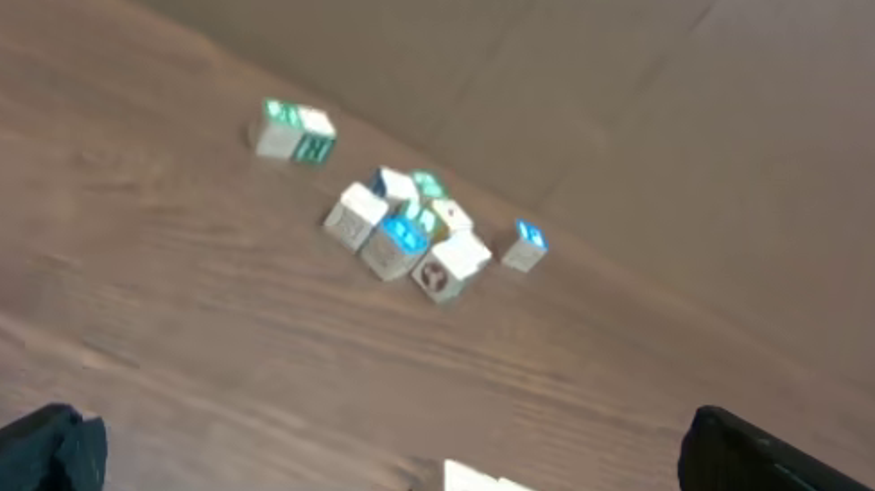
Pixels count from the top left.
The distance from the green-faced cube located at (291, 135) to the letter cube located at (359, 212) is 0.092m.
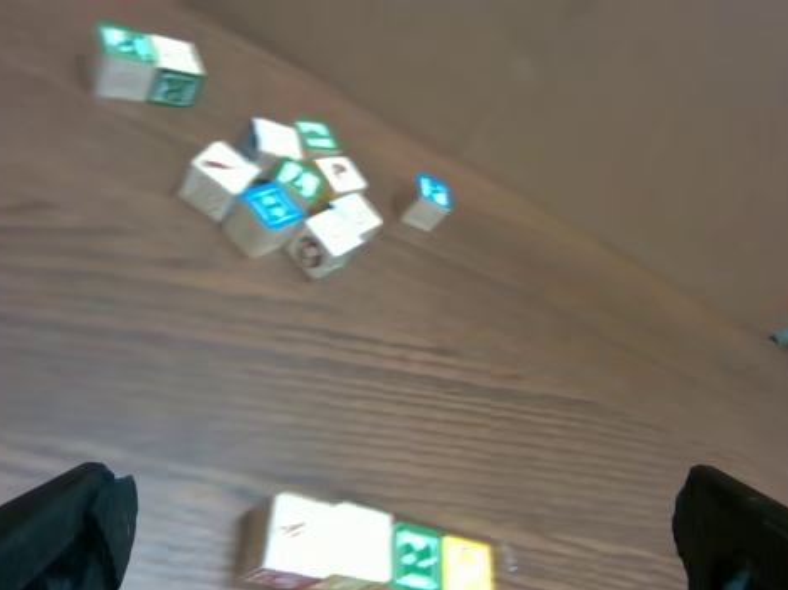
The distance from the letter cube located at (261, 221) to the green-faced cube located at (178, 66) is 0.124m.
